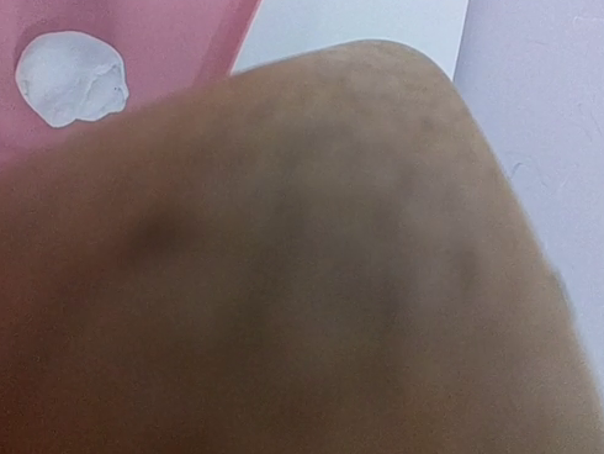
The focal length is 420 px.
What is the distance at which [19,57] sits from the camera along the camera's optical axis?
130 millimetres

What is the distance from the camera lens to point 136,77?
179 millimetres

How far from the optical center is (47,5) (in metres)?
0.132

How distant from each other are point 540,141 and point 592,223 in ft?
0.445

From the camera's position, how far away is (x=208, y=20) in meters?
0.200

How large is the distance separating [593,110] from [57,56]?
0.606 meters

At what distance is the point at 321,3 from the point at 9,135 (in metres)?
0.224

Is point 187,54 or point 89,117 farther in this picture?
point 187,54

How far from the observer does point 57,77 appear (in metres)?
0.132

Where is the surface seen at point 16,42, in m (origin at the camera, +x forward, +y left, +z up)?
(0.127, 0.112, 0.072)

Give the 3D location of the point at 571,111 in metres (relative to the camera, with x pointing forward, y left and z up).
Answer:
(0.486, -0.373, 0.162)

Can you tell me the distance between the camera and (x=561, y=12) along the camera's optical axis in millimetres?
481

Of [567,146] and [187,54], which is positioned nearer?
[187,54]

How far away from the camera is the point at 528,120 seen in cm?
52.0

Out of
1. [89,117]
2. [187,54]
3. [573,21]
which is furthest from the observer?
[573,21]

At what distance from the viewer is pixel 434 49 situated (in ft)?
1.527

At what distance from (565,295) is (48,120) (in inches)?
23.63

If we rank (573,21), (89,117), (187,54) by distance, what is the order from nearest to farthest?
(89,117)
(187,54)
(573,21)

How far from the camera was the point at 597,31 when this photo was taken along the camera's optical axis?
0.453m

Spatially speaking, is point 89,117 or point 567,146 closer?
point 89,117

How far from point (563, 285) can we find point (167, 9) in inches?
22.22

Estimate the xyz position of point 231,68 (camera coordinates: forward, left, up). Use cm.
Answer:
(21.7, 3.9, 8.7)

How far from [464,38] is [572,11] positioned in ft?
0.584
